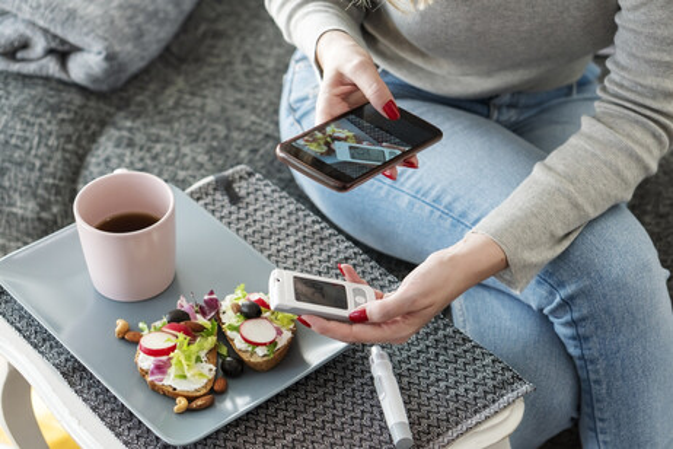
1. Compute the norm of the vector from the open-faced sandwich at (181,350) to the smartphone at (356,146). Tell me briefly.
I'd say 24.3 centimetres.
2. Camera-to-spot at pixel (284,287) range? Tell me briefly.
98.7 centimetres, roughly.
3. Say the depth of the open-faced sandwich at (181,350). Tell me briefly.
I'd say 98.5 centimetres.
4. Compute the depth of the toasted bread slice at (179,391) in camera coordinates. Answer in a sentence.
The camera is 97.7 centimetres from the toasted bread slice at (179,391).
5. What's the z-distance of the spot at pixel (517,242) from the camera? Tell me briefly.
110.2 centimetres.
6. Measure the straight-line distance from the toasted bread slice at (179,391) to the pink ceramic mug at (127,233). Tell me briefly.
Around 12.9 centimetres.
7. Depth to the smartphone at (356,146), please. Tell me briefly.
The smartphone at (356,146) sits about 109.4 centimetres away.
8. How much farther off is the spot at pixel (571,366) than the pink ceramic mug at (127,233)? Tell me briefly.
Looks like 21.6 centimetres.
